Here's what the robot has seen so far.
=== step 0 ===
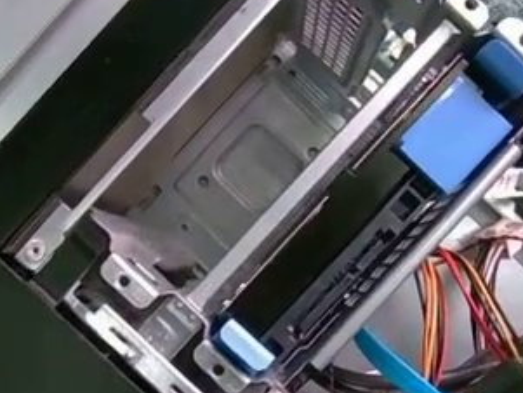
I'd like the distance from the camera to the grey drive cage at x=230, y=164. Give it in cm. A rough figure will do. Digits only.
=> 35
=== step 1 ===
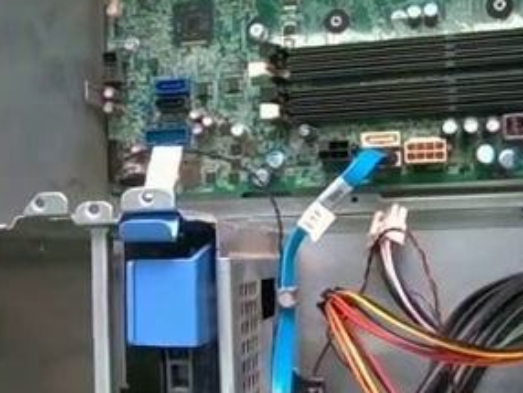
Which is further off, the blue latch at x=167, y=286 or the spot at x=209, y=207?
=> spot at x=209, y=207
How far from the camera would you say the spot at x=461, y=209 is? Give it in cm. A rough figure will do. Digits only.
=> 34
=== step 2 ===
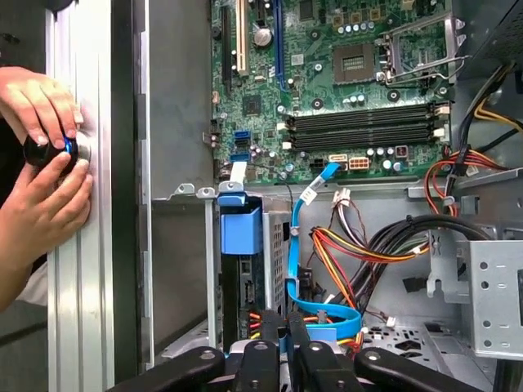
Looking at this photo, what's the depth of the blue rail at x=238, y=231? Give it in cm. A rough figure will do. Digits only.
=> 21
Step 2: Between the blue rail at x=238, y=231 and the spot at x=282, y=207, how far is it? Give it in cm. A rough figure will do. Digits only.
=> 7
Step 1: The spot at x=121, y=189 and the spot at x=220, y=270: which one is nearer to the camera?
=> spot at x=220, y=270
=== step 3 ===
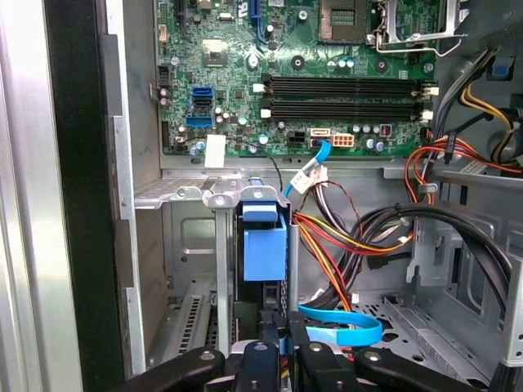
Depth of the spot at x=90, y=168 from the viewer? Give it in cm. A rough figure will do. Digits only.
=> 13
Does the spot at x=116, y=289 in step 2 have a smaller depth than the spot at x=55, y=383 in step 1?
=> Yes
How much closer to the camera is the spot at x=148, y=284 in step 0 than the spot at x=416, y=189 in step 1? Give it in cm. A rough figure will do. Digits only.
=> 16
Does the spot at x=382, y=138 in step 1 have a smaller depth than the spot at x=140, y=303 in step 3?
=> No
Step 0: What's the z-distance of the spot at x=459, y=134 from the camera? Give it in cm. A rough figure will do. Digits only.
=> 19
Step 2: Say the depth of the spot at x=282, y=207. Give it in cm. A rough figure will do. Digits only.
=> 27
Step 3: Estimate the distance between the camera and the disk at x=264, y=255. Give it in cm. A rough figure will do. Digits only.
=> 16
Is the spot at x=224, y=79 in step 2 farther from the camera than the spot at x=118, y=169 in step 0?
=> Yes
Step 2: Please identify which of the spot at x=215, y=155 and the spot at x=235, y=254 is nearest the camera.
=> spot at x=235, y=254
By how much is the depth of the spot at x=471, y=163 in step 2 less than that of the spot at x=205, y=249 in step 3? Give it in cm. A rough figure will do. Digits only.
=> 5
